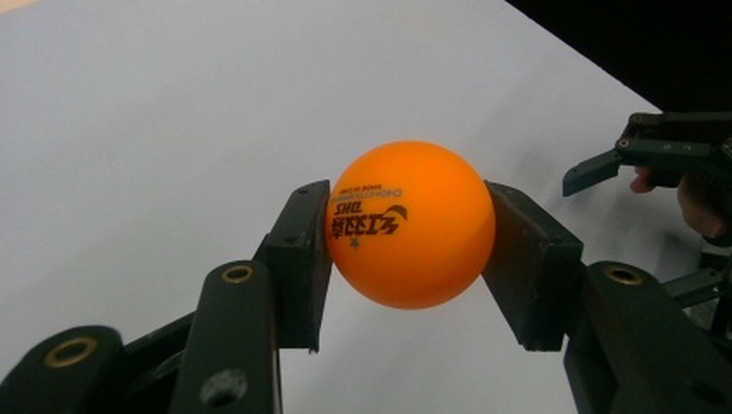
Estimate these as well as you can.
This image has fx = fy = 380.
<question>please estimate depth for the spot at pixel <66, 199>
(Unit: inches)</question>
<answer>The camera is 8.0 inches from the spot at pixel <66, 199>.</answer>
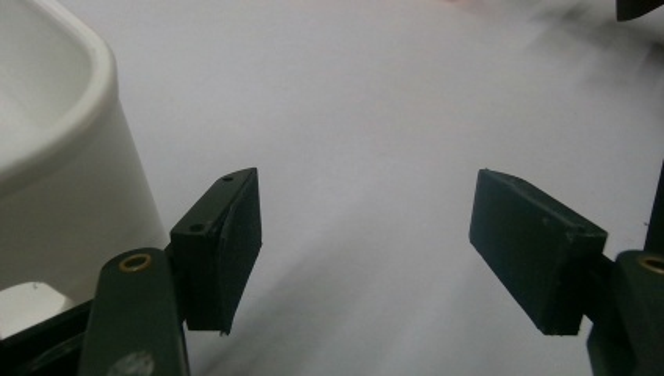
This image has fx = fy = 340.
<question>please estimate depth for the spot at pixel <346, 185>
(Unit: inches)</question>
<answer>The camera is 6.7 inches from the spot at pixel <346, 185>.</answer>
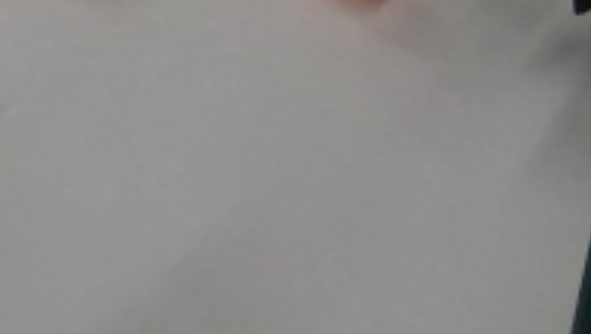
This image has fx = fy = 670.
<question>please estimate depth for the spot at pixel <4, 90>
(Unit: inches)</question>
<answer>The camera is 7.5 inches from the spot at pixel <4, 90>.</answer>
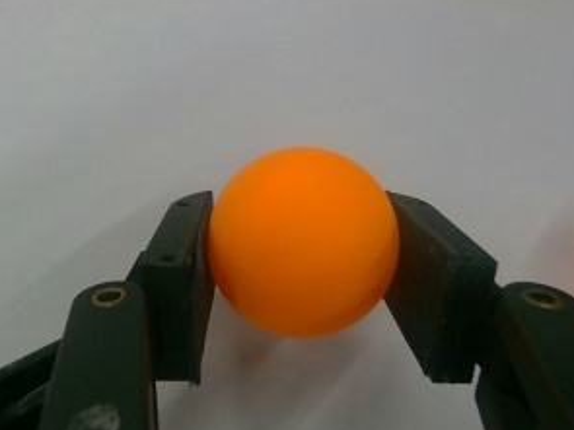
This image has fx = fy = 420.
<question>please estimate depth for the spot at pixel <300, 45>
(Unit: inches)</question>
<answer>The camera is 7.1 inches from the spot at pixel <300, 45>.</answer>
